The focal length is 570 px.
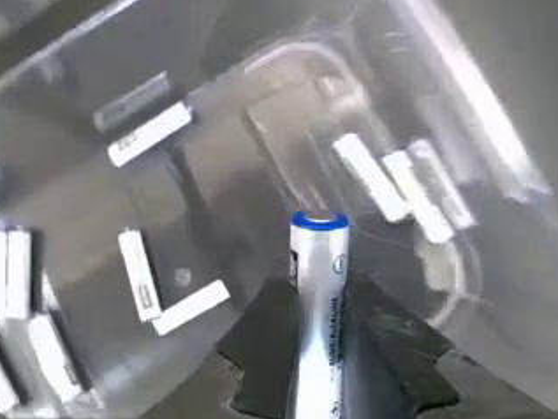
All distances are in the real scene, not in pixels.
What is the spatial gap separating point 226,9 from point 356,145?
0.305 feet

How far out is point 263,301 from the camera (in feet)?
0.307

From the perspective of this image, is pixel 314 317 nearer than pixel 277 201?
Yes

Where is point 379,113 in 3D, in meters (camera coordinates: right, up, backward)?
(0.045, 0.044, -0.263)

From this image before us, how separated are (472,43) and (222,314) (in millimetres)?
168

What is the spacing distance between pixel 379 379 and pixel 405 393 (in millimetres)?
11

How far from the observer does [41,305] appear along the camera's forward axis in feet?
0.944

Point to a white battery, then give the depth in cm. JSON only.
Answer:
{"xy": [315, 310], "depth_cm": 9.9}

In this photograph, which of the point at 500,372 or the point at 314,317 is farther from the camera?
the point at 500,372

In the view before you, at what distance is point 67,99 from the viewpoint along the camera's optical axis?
0.291m

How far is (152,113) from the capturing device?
28.2 cm

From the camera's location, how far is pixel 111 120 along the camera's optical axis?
0.286 meters

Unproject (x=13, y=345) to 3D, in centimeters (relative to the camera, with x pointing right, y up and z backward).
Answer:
(-13.8, -7.1, -28.9)

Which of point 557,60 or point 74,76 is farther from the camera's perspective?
point 74,76

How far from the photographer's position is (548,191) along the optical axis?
0.248m

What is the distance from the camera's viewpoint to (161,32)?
28.3 centimetres

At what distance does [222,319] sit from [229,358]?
0.202 meters

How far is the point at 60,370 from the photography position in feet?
0.932
